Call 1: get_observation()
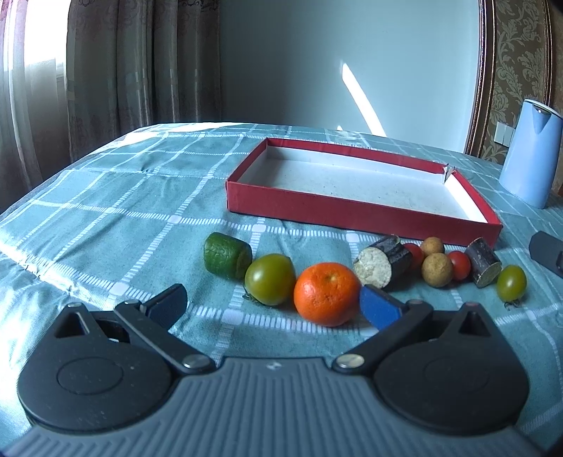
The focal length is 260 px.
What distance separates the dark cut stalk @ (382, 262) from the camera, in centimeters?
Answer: 17.9
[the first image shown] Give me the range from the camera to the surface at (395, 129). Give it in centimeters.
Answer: 103.1
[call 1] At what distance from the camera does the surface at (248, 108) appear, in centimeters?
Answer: 124.5
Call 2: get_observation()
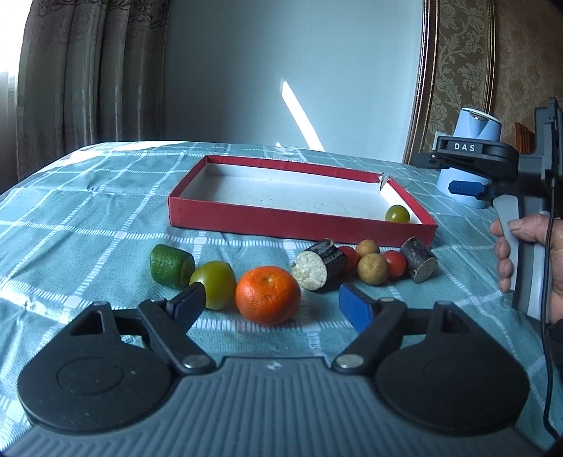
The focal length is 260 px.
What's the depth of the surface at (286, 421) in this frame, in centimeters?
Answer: 4.1
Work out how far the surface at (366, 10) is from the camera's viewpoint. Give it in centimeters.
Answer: 84.9
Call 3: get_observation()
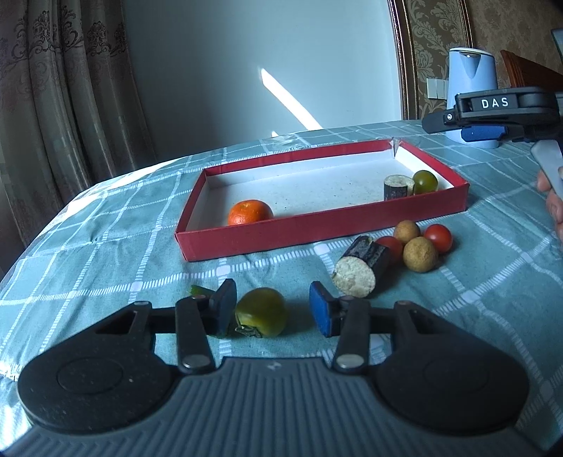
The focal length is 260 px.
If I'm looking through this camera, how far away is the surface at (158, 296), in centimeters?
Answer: 20.9
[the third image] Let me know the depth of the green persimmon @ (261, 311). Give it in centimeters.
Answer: 15.0
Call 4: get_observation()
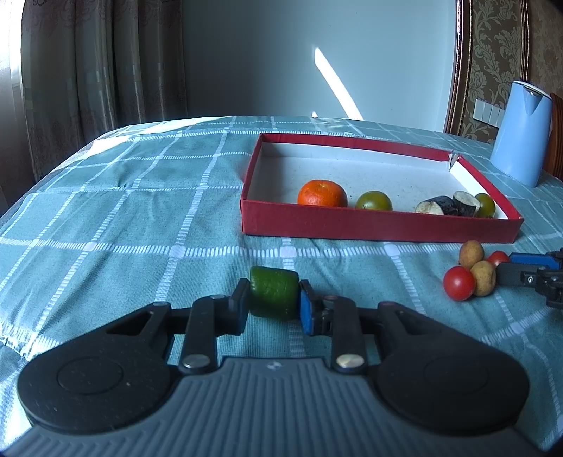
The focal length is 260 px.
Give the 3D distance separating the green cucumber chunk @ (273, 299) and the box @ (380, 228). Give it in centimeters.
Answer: 12.3
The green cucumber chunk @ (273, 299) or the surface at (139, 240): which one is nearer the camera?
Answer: green cucumber chunk @ (273, 299)
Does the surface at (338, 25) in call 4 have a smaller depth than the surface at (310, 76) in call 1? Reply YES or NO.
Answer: YES
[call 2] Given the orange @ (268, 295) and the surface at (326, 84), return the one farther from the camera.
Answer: surface at (326, 84)
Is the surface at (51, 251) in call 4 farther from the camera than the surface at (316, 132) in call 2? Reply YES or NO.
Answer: NO
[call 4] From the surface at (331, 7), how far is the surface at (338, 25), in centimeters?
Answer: 9.3
